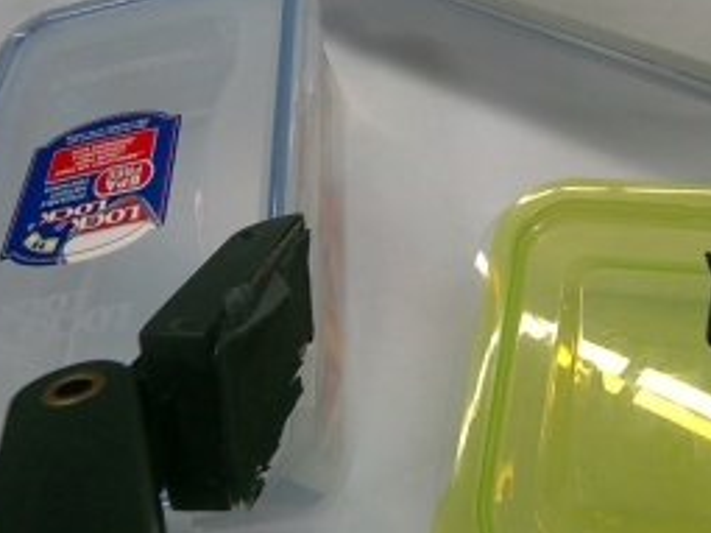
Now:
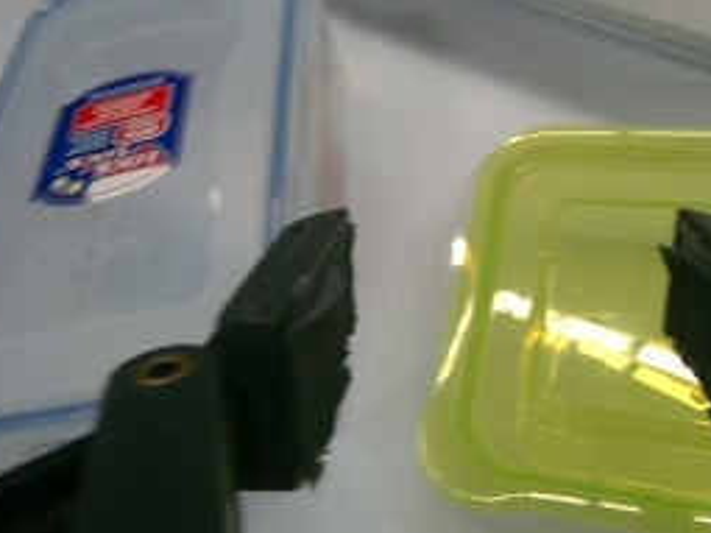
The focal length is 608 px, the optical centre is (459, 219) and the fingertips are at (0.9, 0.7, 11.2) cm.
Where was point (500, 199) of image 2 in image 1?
[519, 258]
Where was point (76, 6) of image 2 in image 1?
[55, 34]
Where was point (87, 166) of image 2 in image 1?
[64, 219]
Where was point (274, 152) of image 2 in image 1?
[270, 208]
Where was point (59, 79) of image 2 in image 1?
[35, 117]
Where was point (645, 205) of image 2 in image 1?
[677, 266]
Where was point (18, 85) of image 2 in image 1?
out of view
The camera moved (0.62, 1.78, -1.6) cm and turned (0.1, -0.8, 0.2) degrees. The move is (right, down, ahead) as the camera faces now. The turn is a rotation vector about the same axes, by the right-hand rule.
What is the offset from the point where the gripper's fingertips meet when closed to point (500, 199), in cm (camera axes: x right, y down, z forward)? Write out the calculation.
In image 1: (519, 258)
Lens distortion: small
Corrected for the turn = (519, 258) rotated by (-0.1, 0.8, -0.2) degrees = (528, 259)
Parallax in y = 259 - 199 = 60 px
Pixels from centre = 259 - 219 = 40 px
Depth = (focal length * move down - pixels from centre * move ahead) / parallax = (608 * 1.78 - 40 * (-1.6)) / 60 = (1082.24 - (-64)) / 60 = 1146.24 / 60 = 19.1 cm
Right of the camera = (x - centre x) * depth / focal length = (500 - 459) * 19.1 / 608 = 1.3 cm
Down from the camera = (y - centre y) * depth / focal length = (199 - 219) * 19.1 / 608 = -0.6 cm
Offset = (right, down, depth) - fingertips = (1.3, -0.6, 19.1) - (0.9, 0.7, 11.2) = (0.4, -1.3, 7.9) cm
If I closed now, would that point be between the fingertips? no
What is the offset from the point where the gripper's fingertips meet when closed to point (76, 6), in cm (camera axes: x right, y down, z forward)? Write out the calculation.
In image 1: (55, 34)
Lens distortion: small
Corrected for the turn = (55, 34) rotated by (-0.1, 0.8, -0.2) degrees = (67, 38)
Parallax in y = 38 - 6 = 32 px
Pixels from centre = 38 - 219 = -181 px
Depth = (focal length * move down - pixels from centre * move ahead) / parallax = (608 * 1.78 - (-181) * (-1.6)) / 32 = (1082.24 - 289.6) / 32 = 792.64 / 32 = 24.8 cm
Right of the camera = (x - centre x) * depth / focal length = (76 - 459) * 24.8 / 608 = -15.6 cm
Down from the camera = (y - centre y) * depth / focal length = (6 - 219) * 24.8 / 608 = -8.7 cm
Offset = (right, down, depth) - fingertips = (-15.6, -8.7, 24.8) - (0.9, 0.7, 11.2) = (-16.5, -9.4, 13.6) cm
If I closed now, would that point be between the fingertips? no
